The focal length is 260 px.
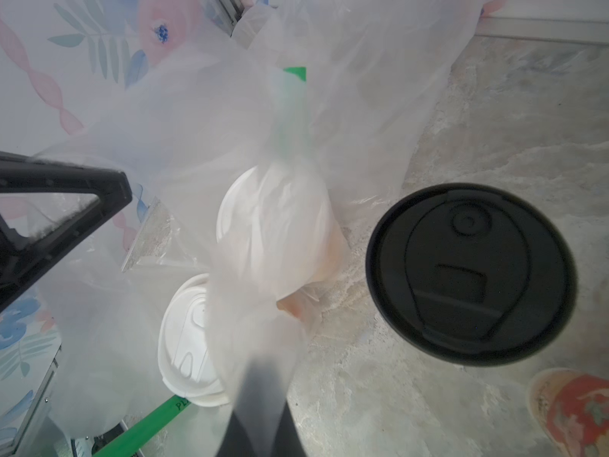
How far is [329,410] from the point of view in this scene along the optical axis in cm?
31.0

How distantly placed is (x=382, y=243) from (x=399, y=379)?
0.700 ft

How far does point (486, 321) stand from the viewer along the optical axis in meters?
0.133

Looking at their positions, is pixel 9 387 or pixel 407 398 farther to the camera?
pixel 9 387

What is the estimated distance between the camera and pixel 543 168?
300 mm

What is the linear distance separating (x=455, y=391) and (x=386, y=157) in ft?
0.825

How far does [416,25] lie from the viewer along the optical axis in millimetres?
372

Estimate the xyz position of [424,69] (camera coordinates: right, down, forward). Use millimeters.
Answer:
(151, -191, 356)

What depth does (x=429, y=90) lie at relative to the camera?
34.9 cm

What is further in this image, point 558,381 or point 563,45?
point 563,45

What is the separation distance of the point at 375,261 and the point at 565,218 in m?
0.244

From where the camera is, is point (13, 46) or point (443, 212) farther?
point (13, 46)

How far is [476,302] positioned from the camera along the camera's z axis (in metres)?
0.136

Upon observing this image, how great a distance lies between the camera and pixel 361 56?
0.387 m

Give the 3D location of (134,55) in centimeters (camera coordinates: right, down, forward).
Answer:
(-29.5, -28.1, 40.6)

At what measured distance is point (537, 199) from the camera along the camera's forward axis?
11.63 inches

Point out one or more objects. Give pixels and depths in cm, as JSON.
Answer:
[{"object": "black-lidded cup", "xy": [471, 272], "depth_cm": 14.0}]

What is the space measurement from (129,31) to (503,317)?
57.3 cm
